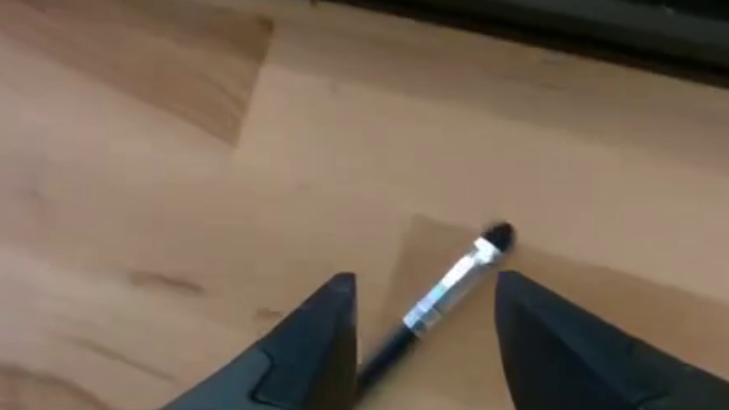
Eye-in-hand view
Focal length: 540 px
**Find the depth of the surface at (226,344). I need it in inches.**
5.9 in

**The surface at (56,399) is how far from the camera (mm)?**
157 mm

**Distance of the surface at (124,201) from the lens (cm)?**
16.1 cm

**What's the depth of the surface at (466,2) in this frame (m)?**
0.139 m

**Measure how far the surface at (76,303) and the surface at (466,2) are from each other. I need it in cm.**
14.0 cm

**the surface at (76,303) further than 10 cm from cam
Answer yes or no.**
yes

